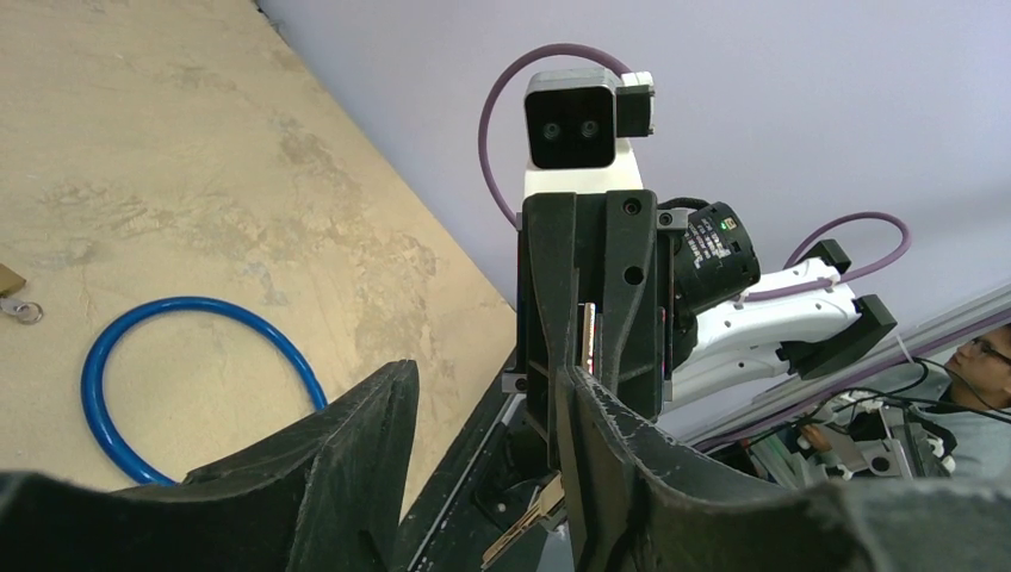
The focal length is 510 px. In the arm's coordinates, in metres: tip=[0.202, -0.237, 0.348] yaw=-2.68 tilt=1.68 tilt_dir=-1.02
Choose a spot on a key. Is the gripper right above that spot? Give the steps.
Key: at (12, 283)
Going straight down, the gripper lands: below the image
Gap right in the image ≈ -0.176 m
Gap up in the image ≈ 0.181 m
Image right, in the arm's axes = (cos(yaw), sin(yaw)) = (cos(-2.68), sin(-2.68)) = (-0.895, -0.445)
Image up, in the arm's axes = (-sin(yaw), cos(yaw)) = (0.445, -0.895)
Move = gap right × image right + gap up × image up = -0.176 × (-0.895, -0.445) + 0.181 × (0.445, -0.895) = (0.238, -0.084) m
Target = tip + move = (0.202, -0.237) + (0.238, -0.084) = (0.440, -0.321) m
Distance to move = √(0.238² + (-0.084)²) = 0.252 m
Lined up (within 0.02 m)? 0.252 ≥ 0.02, so no
